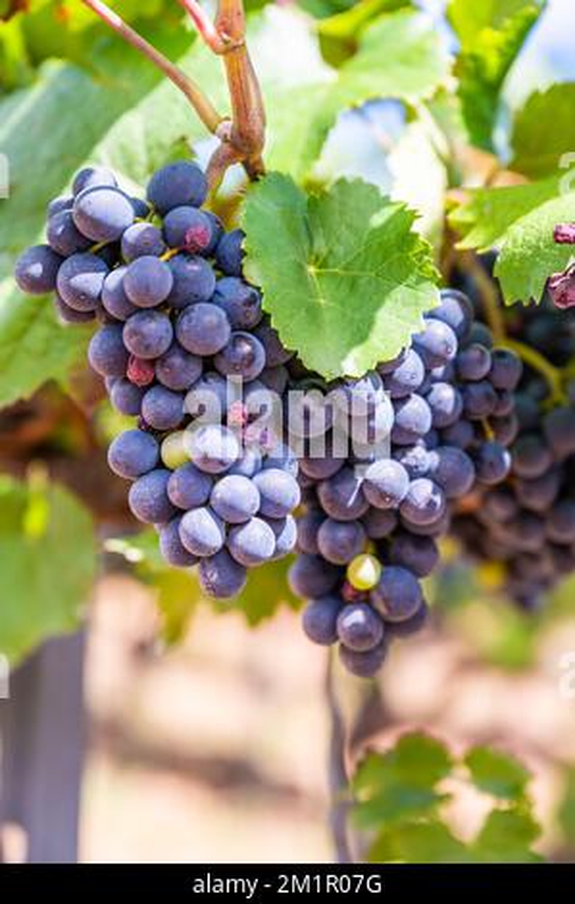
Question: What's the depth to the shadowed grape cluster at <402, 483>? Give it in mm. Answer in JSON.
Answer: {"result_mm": 491}

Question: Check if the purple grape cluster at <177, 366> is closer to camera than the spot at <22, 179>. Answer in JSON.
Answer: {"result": true}

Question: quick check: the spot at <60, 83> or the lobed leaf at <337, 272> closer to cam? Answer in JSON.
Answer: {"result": "lobed leaf at <337, 272>"}

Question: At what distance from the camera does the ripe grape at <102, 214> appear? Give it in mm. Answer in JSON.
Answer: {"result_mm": 452}

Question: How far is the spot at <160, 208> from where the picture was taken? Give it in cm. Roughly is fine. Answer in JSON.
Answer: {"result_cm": 46}

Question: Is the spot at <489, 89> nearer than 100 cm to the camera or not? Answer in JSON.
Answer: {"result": true}

